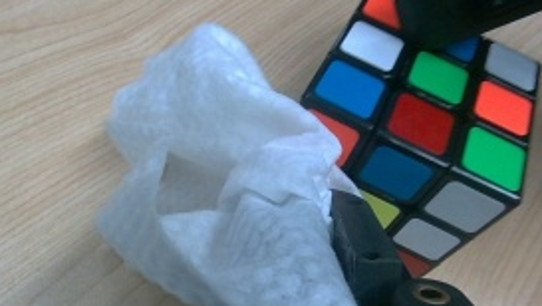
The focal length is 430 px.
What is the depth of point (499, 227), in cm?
16.2
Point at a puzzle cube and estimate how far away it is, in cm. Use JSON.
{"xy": [425, 112], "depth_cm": 10.4}
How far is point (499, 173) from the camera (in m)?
0.100
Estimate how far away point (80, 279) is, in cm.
12.4
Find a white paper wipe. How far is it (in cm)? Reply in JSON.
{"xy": [215, 219], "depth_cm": 7.5}
